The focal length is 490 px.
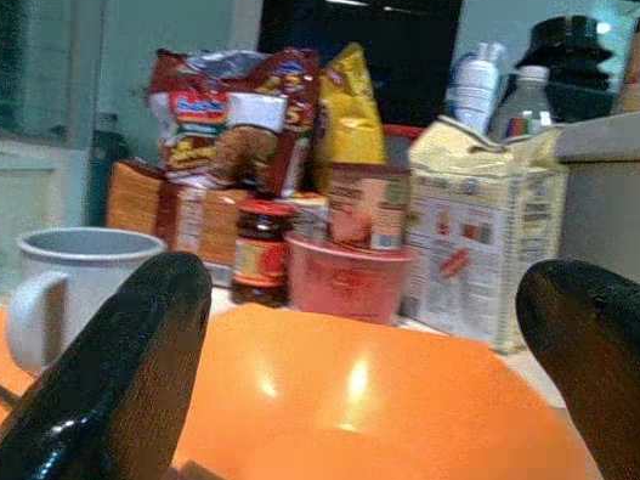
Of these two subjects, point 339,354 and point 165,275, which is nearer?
point 165,275

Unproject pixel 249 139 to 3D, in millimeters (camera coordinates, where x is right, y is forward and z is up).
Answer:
(-78, 544, 110)

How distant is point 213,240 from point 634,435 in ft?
1.70

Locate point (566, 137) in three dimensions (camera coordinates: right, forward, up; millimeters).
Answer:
(277, 551, 115)

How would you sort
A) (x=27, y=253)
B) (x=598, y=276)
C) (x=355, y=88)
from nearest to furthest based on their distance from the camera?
(x=598, y=276), (x=27, y=253), (x=355, y=88)

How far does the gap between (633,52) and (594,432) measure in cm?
61.4

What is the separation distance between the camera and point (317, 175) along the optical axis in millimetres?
593

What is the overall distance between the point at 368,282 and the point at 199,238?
21.7 centimetres

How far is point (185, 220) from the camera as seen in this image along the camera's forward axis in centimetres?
56.0

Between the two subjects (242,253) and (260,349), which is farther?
(242,253)

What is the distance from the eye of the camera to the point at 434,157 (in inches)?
20.94

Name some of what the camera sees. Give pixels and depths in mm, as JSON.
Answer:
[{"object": "bowl", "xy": [369, 423], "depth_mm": 288}]

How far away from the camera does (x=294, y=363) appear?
0.30 metres

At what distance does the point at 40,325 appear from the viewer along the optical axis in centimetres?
27.7

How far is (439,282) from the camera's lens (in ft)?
1.70

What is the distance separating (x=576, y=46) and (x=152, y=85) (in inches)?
34.64

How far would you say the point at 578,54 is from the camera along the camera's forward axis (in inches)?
40.05

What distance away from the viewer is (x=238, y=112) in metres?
0.54
